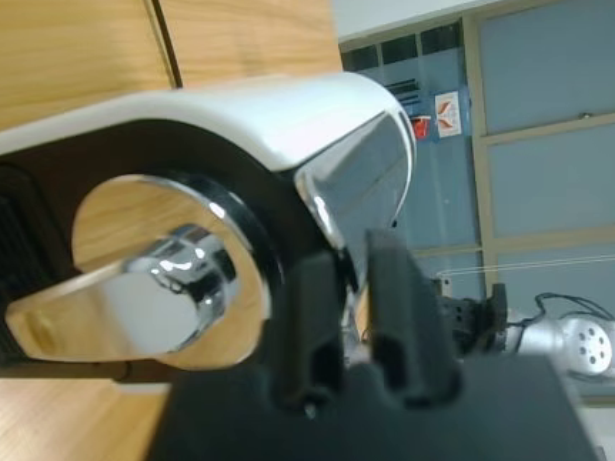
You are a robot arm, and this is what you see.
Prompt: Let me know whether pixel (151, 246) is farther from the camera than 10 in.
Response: no

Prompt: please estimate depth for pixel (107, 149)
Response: 5.0 in

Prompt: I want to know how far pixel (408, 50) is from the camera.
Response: 78.7 in

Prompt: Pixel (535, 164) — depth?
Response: 76.4 in

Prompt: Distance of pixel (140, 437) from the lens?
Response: 12.4 in

